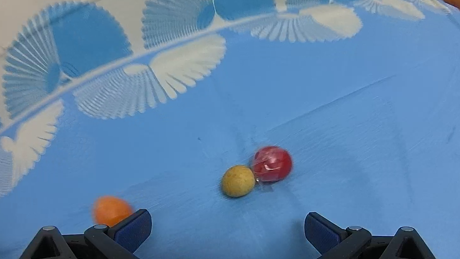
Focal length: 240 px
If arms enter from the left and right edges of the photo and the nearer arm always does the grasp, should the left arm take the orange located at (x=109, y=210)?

yes

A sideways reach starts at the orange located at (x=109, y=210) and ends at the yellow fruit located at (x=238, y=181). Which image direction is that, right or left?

right

